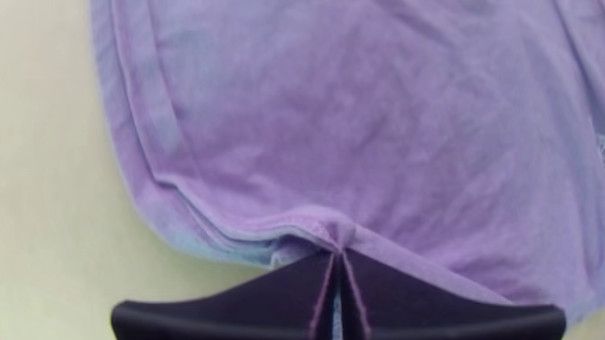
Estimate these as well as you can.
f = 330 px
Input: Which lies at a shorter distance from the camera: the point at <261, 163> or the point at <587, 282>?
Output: The point at <261, 163> is in front.
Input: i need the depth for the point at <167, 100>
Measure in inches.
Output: Maybe 6.5 inches.
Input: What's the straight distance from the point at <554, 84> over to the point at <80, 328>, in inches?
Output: Best guess: 15.9 inches.
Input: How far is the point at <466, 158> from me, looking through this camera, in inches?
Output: Depth: 7.8 inches.
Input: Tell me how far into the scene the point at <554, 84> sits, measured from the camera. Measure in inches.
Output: Close to 8.7 inches.
